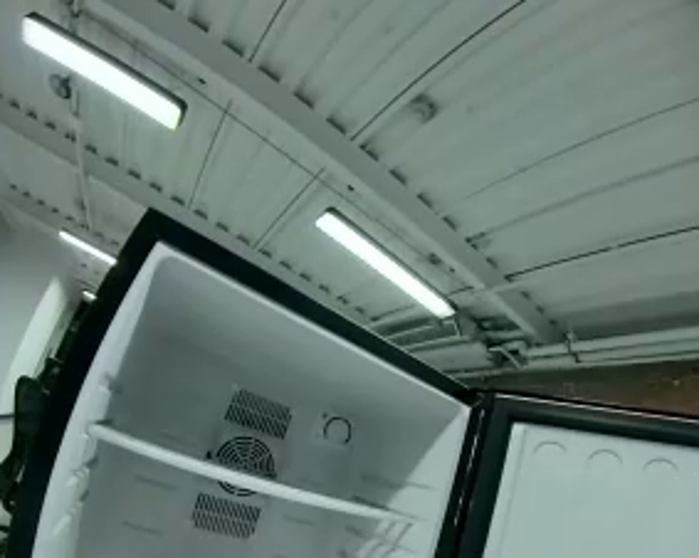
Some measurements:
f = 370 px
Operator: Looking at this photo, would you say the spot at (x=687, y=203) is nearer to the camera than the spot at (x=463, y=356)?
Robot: Yes.
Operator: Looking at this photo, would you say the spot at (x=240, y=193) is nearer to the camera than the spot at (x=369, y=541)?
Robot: No.
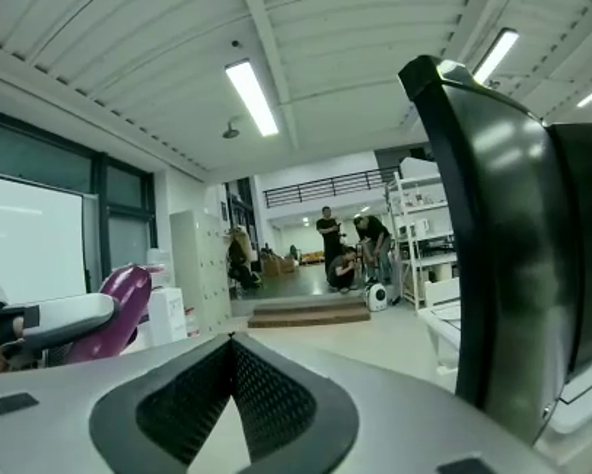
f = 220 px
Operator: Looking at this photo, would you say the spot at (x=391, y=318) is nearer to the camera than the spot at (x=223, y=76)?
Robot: No.
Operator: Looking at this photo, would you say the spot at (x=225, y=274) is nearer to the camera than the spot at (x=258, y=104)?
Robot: No.
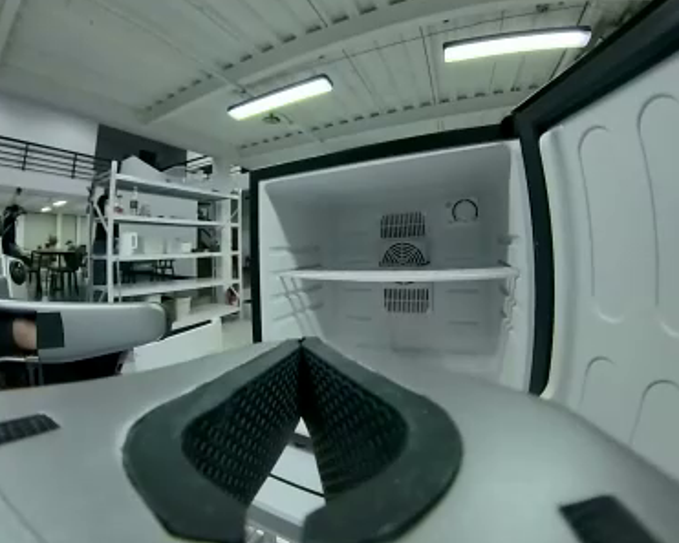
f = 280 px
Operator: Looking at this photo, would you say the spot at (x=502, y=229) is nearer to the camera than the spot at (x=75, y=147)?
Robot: Yes.
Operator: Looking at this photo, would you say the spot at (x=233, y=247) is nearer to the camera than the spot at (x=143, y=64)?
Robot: No.
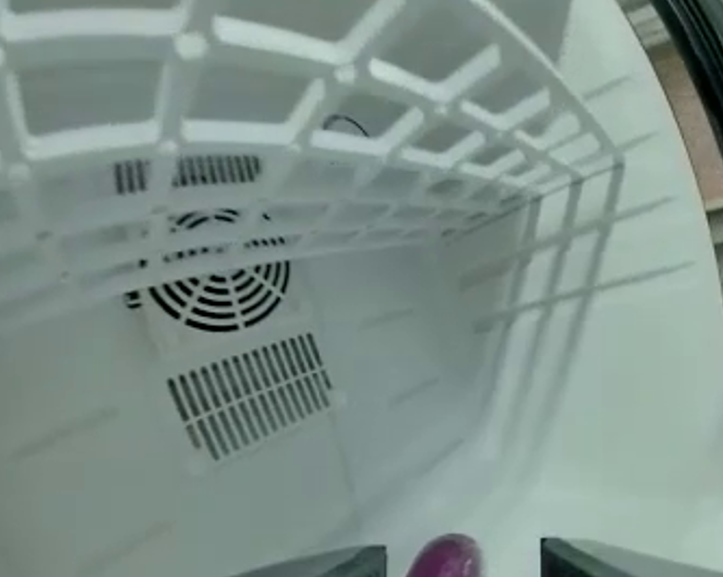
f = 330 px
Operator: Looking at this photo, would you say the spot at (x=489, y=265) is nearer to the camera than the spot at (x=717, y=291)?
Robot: No.
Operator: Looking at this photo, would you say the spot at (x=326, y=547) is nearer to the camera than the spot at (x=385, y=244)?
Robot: Yes.
